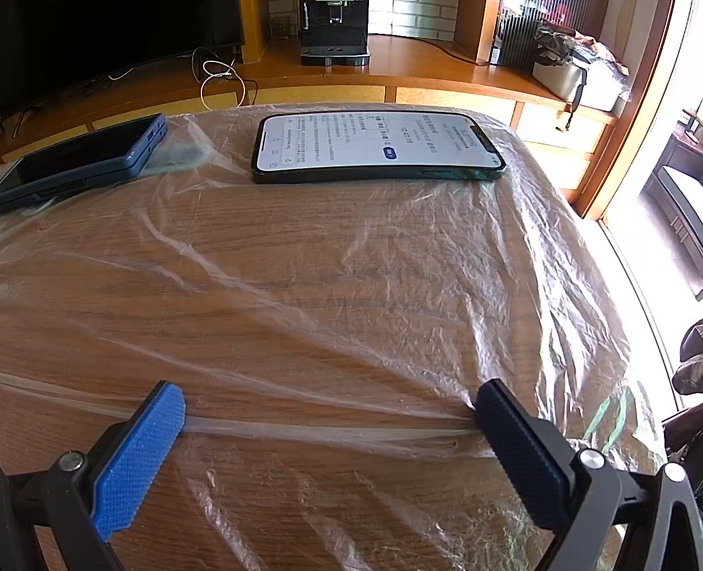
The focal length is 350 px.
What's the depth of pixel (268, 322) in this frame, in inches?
I'd say 5.0 inches.

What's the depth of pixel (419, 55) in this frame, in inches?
I'd say 43.3 inches.

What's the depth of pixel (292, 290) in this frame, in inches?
I'd say 5.3 inches.

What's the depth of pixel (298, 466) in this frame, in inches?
I'd say 3.9 inches.

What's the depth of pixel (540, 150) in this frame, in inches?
I'd say 46.3 inches.

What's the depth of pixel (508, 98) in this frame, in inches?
I'd say 38.9 inches.

